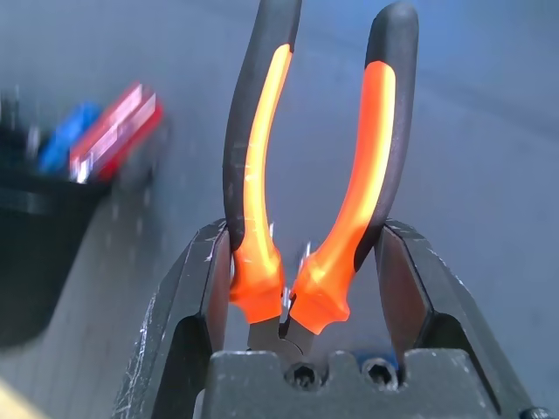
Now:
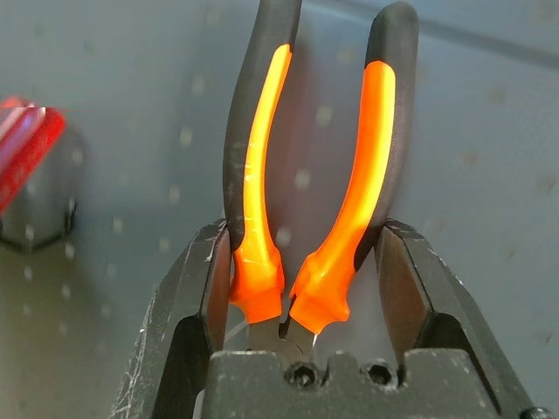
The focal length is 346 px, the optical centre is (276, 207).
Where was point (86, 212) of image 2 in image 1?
[164, 176]
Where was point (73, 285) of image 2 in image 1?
[147, 225]
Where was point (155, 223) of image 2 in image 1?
[209, 187]
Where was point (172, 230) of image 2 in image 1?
[219, 193]
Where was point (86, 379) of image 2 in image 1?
[143, 295]
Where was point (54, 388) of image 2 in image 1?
[120, 301]
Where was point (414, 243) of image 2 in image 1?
on the gripper
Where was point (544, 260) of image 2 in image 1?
[445, 228]
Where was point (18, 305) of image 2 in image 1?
[106, 238]
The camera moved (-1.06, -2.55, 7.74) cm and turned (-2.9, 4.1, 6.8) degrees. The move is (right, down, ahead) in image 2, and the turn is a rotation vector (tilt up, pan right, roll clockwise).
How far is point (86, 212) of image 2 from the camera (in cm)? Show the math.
Match in image 1: (164, 176)
Lens distortion: small
With the camera's turn undone = (164, 176) rotated by (2.9, -4.1, -6.8) degrees = (131, 173)
Disparity in x = 131 − 86 = 45 px
Pixels from centre = 131 − 276 = -145 px
Depth = (focal length × move right − pixels from centre × move ahead) ÷ disparity = (346 × (-1.06) − (-145) × 7.74) ÷ 45 = (-366.76 − (-1122.3)) ÷ 45 = 755.54 ÷ 45 = 16.8 cm
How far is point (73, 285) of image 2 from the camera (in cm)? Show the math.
Match in image 1: (147, 225)
Lens distortion: small
With the camera's turn undone = (147, 225) rotated by (2.9, -4.1, -6.8) degrees = (121, 225)
Disparity in y = 225 − 285 = -60 px
Pixels from centre = 225 − 207 = 18 px
Depth = (focal length × move down − pixels from centre × move ahead) ÷ disparity = (346 × (-2.55) − 18 × 7.74) ÷ (-60) = (-882.3 − 139.32) ÷ (-60) = -1021.62 ÷ (-60) = 17.0 cm
